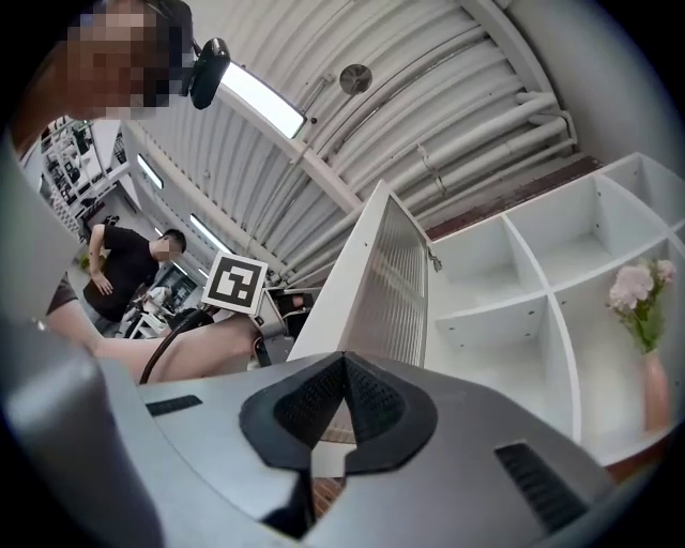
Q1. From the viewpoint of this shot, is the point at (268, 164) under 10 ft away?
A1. yes

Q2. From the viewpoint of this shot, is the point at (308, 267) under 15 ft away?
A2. yes

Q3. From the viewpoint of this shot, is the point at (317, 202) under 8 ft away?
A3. yes

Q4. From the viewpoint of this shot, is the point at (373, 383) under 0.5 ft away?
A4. yes

